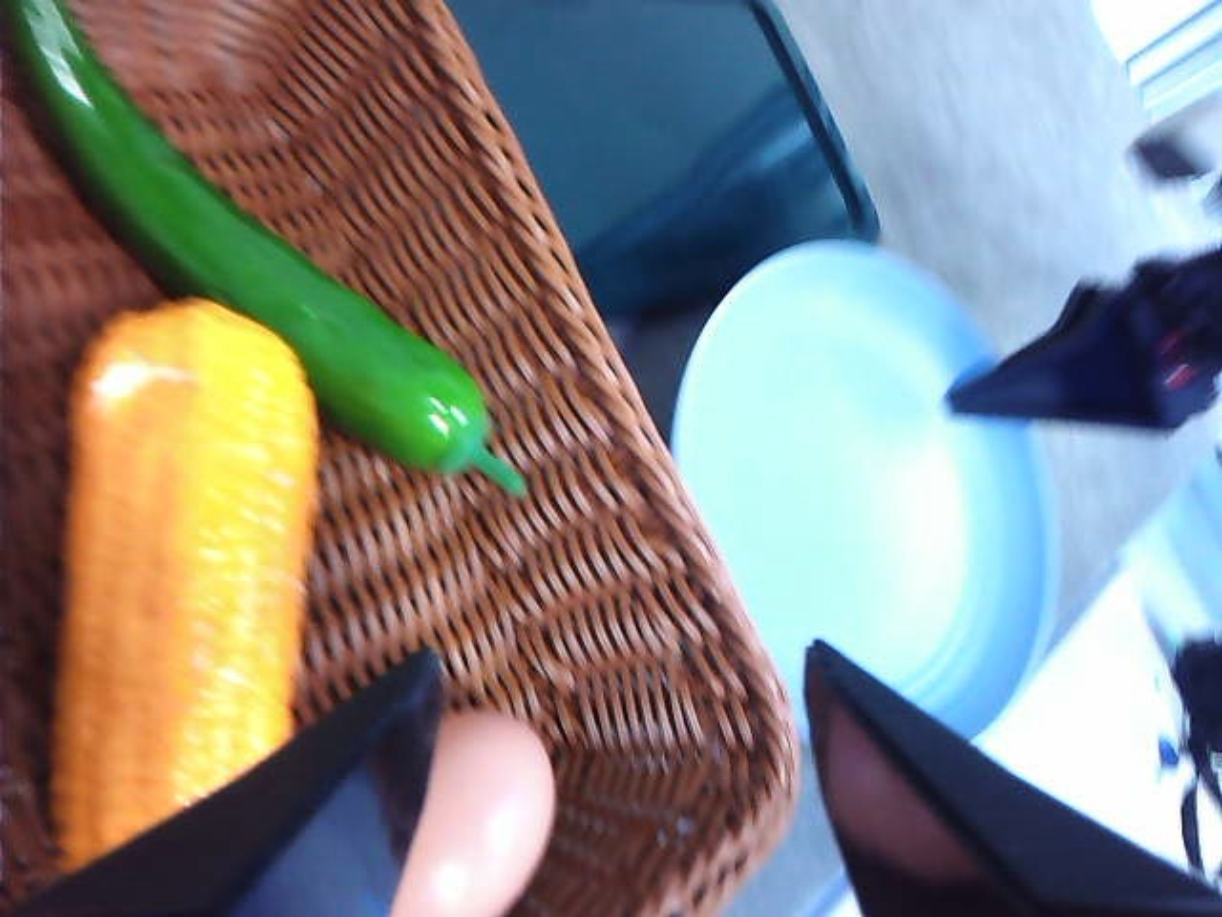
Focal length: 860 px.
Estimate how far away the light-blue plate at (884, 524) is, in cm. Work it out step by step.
Real size ~ 21.9 cm
Edges: (768, 261), (984, 727)
Size in pixels = sqrt((984 - 768)**2 + (727 - 261)**2) = 514 px
Depth = focal length * real size / size in pixels = 860 * 21.9 / 514 = 36.6 cm
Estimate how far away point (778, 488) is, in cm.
35.5
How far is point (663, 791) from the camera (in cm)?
24.1
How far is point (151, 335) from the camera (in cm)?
18.4
